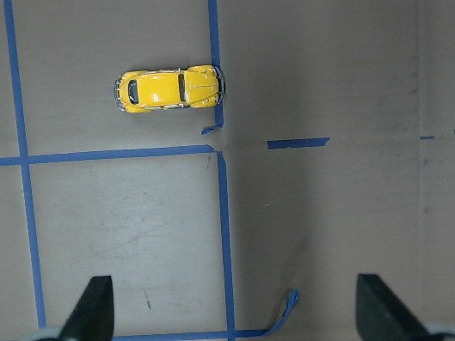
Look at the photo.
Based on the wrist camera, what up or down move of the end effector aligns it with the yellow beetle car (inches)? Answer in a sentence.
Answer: Offset is 3.2 in up.
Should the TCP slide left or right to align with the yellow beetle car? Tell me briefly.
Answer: Left for the yellow beetle car.
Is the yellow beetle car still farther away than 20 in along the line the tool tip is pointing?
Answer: No.
